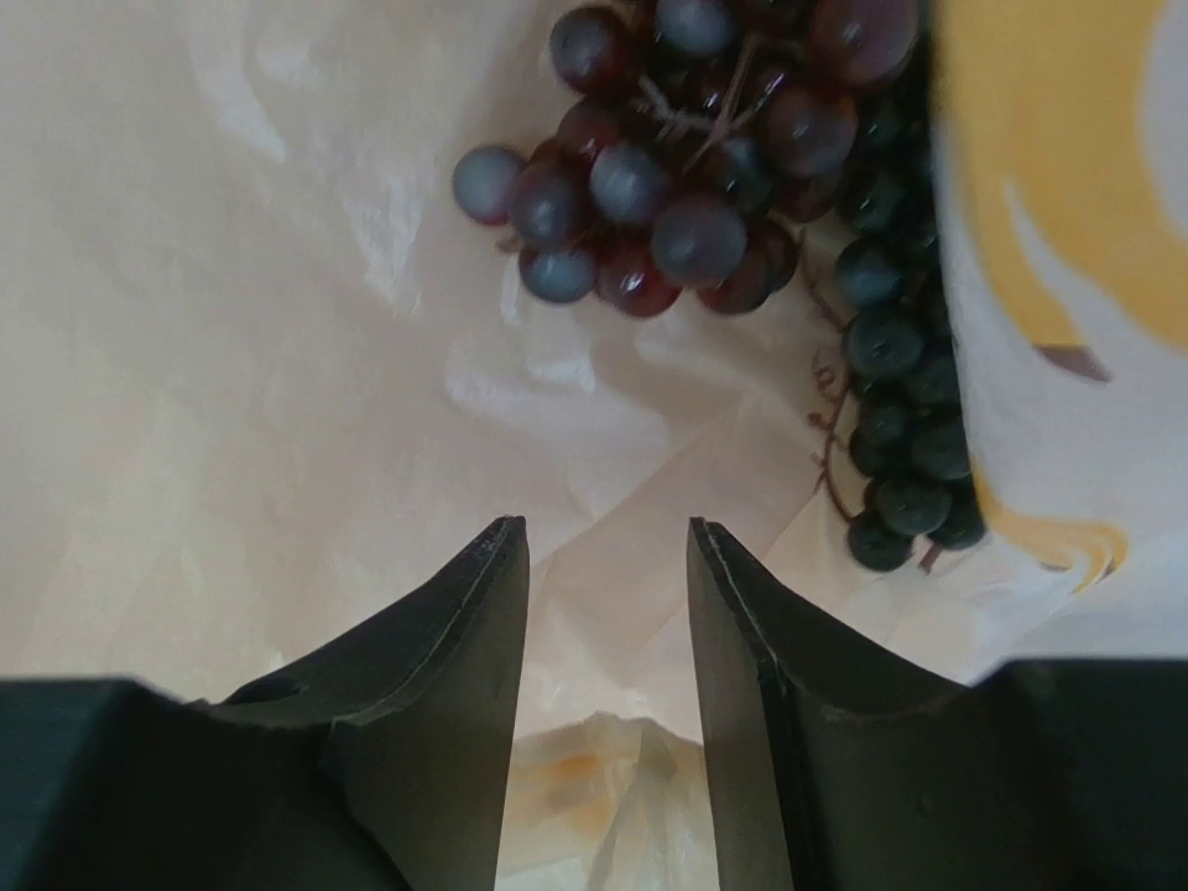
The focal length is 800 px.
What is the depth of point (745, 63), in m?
0.190
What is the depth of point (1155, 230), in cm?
22.6
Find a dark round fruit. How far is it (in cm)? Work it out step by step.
Position in the image: (880, 548)
Opposite edges: (849, 527), (904, 563)
Apparent size = √((904 - 849)² + (563 - 527)²) = 66 px
Physical size ≈ 2.1 cm
Distance from the camera = focal length · physical size / apparent size = 800 · 2.1 / 66 = 25.5 cm
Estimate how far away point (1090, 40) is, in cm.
20.2
